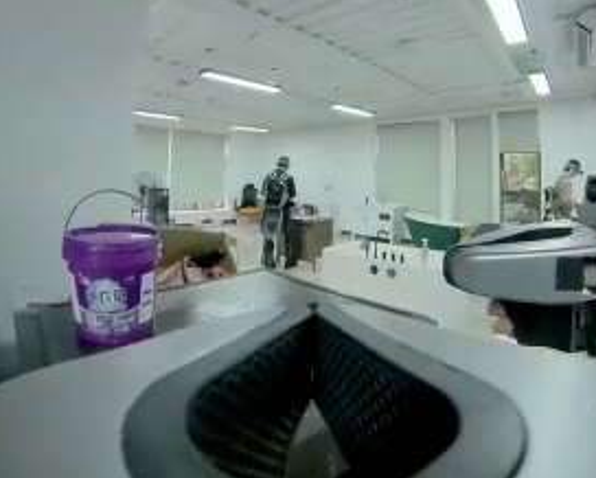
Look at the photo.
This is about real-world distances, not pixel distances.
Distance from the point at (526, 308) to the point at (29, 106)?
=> 1.7 m
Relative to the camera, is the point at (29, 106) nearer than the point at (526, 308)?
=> nope
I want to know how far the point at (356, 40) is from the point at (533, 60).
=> 2.3 m
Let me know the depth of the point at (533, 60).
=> 3.1 m
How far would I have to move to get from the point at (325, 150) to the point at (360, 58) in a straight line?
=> 2.3 m
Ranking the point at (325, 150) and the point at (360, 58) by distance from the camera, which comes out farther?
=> the point at (325, 150)
